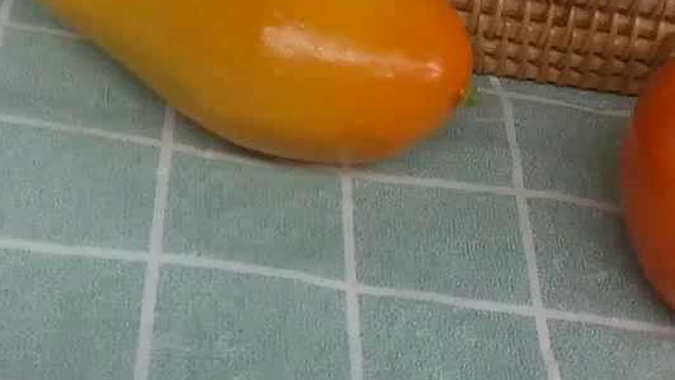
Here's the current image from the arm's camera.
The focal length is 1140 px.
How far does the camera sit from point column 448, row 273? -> 292 mm
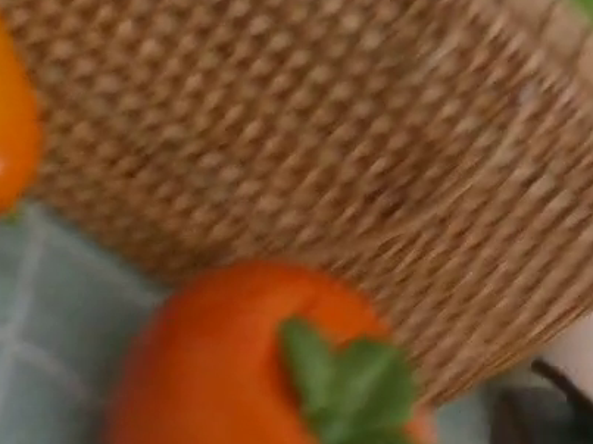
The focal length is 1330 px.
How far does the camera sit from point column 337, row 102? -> 317 mm
